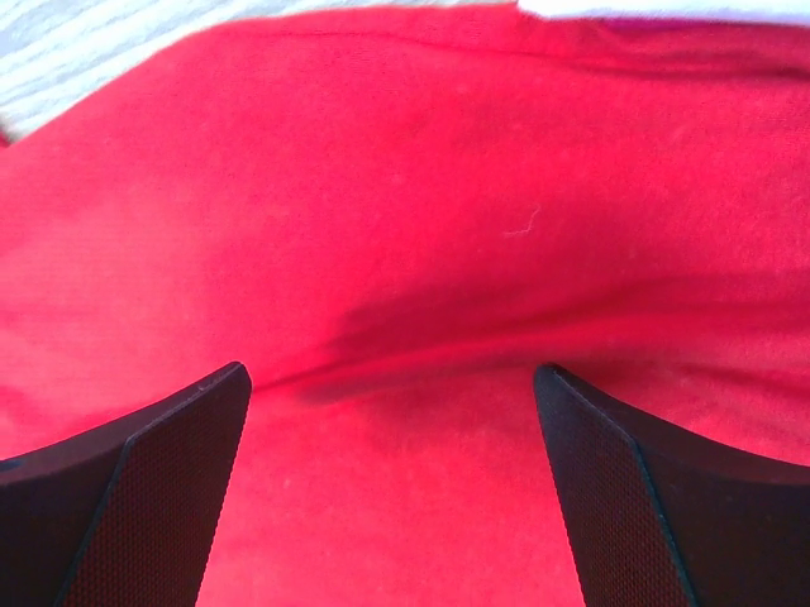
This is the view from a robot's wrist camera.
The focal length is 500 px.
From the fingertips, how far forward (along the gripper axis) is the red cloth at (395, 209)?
Approximately 1.5 inches.
